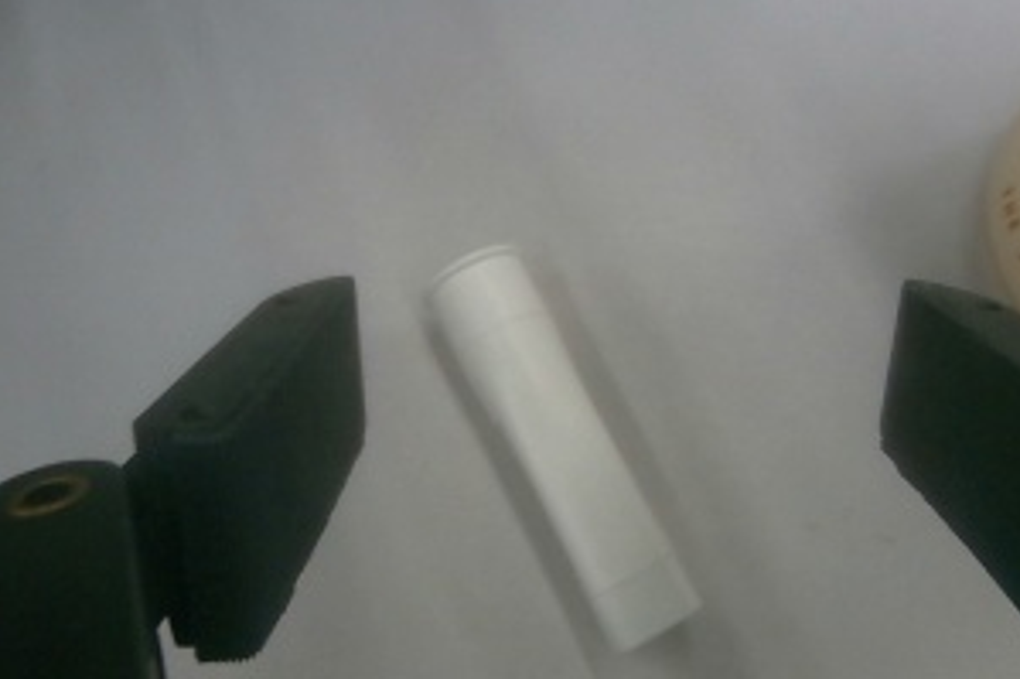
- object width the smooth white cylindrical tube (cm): 1.9
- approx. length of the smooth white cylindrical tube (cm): 8.8
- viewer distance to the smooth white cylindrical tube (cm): 15.7
